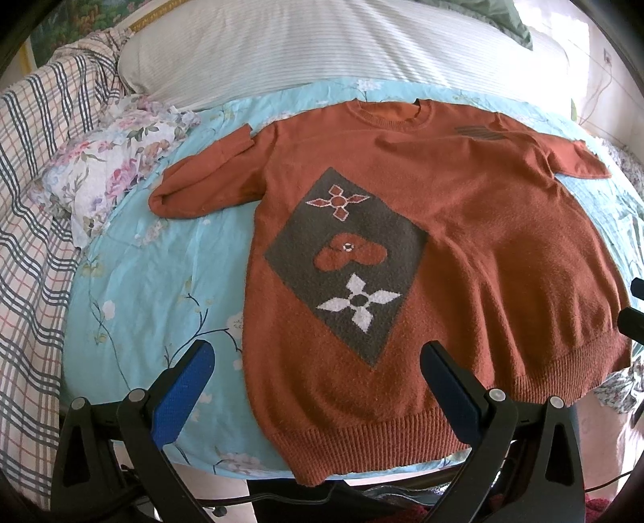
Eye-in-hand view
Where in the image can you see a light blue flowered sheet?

column 153, row 274

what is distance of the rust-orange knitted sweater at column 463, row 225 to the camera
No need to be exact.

25 centimeters

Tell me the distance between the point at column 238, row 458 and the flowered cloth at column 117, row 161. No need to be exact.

59 centimeters

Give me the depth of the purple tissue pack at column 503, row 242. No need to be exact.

can't see any purple tissue pack

